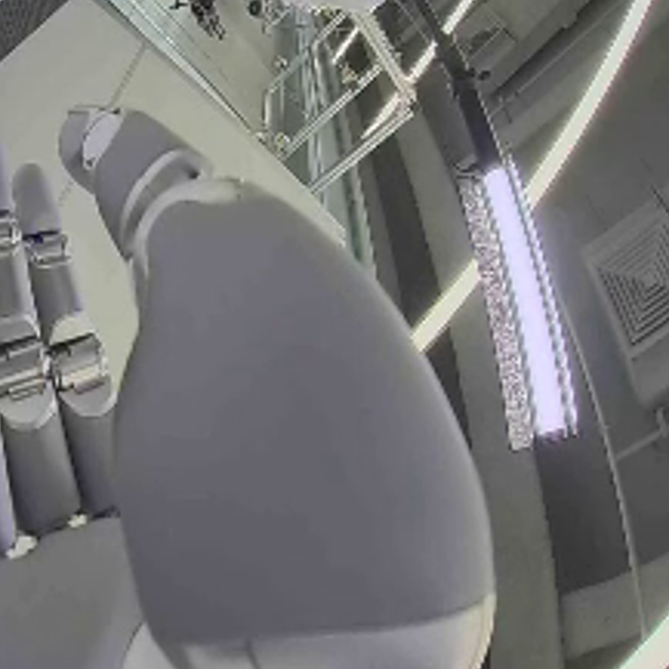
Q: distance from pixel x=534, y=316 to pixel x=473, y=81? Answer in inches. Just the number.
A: 13.7
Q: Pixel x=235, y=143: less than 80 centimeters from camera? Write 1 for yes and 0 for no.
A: 0
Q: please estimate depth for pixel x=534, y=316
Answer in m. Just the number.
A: 0.681
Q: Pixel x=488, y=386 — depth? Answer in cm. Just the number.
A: 247.5
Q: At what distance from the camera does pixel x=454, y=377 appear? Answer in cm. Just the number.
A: 257.3
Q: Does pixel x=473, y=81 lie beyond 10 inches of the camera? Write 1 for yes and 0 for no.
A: 1
